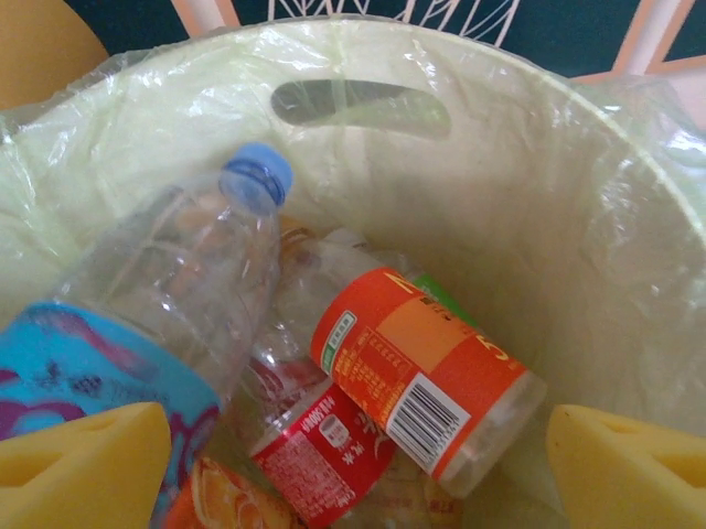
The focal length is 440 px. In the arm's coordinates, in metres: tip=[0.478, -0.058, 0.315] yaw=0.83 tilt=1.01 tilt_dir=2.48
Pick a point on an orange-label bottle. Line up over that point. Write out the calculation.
Orange-label bottle: at (415, 366)
Where the gripper would land: (392, 481)
Offset right in the picture ≈ 0.014 m
Offset up in the picture ≈ 0.035 m
Picture right, in the arm's axes = (cos(yaw), sin(yaw)) = (cos(0.83), sin(0.83)) = (0.675, 0.738)
Picture up, in the arm's axes = (-sin(yaw), cos(yaw)) = (-0.738, 0.675)
Move = offset right * picture right + offset up * picture up = 0.014 * (0.675, 0.738) + 0.035 * (-0.738, 0.675) = (-0.016, 0.034) m
New position = tip + move = (0.478, -0.058) + (-0.016, 0.034) = (0.462, -0.024) m
Length of the move = sqrt((-0.016)^2 + 0.034^2) = 0.038 m
Lined up before the move (within 0.02 m)? 0.038 >= 0.02, so no
